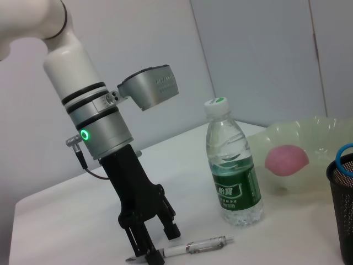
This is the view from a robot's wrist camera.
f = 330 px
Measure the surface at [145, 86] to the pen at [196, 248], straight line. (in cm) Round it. 22
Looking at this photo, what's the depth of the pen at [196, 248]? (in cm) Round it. 44
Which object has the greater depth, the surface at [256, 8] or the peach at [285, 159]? surface at [256, 8]
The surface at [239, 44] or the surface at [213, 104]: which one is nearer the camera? surface at [213, 104]
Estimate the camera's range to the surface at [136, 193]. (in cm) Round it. 41
